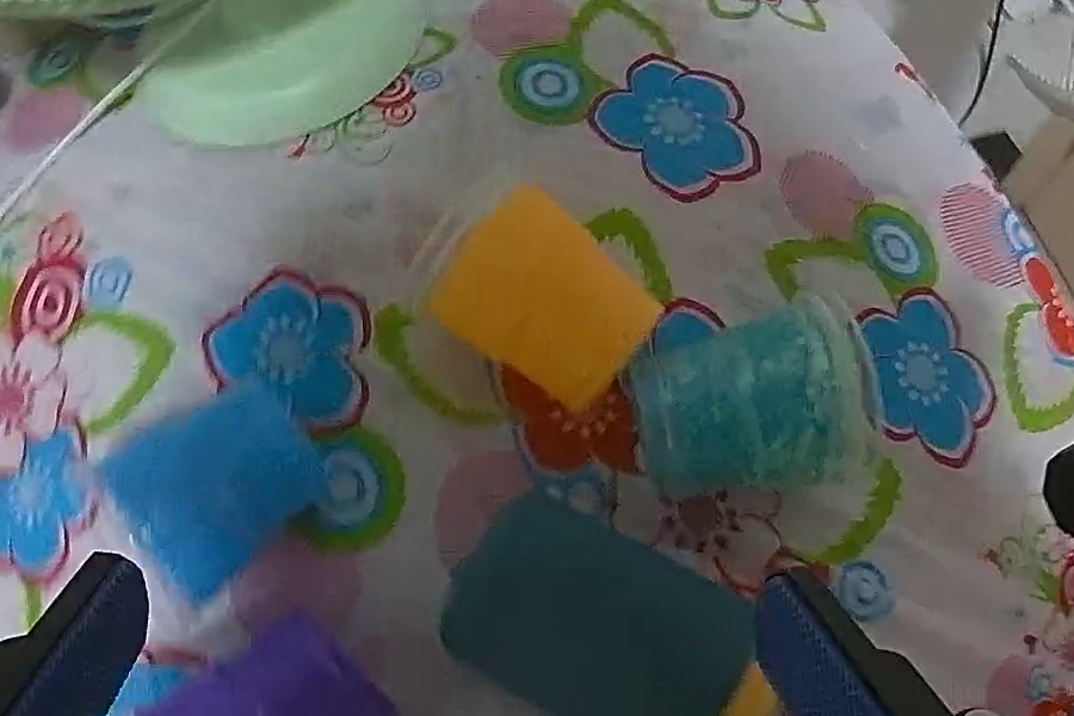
- If the robot exchanged the positions of the orange cup located at (541,295) and the blue cup located at (211,486), would the orange cup located at (541,295) appear on the left or right of the blue cup located at (211,486)?
- Left
- If the orange cup located at (541,295) were spun around to face directly away from the blue cup located at (211,486), which side of the picture would it be facing, left or right?
- Right
